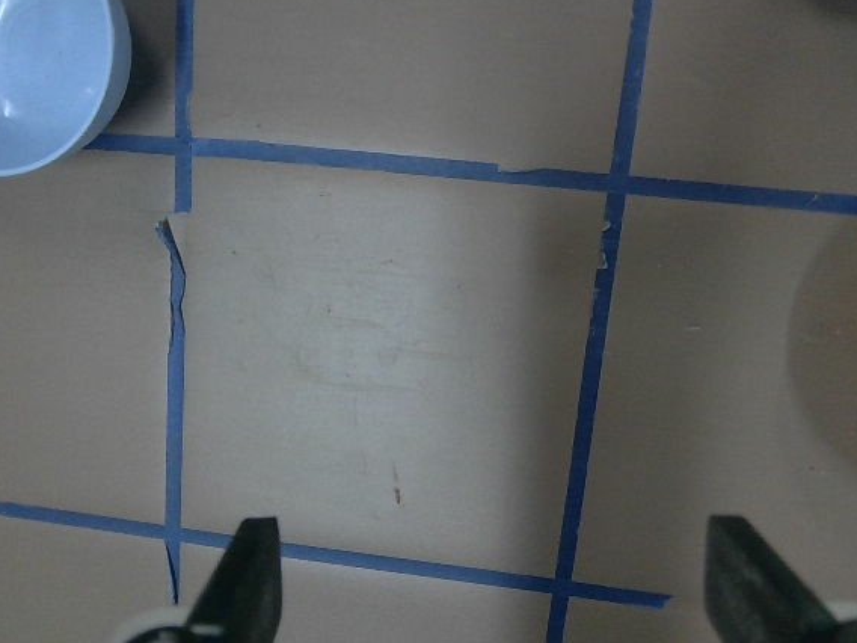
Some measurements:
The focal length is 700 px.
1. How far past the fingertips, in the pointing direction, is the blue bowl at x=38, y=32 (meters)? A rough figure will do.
0.24 meters
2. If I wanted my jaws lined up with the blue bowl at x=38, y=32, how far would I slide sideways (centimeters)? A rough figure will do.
23 centimeters to the left
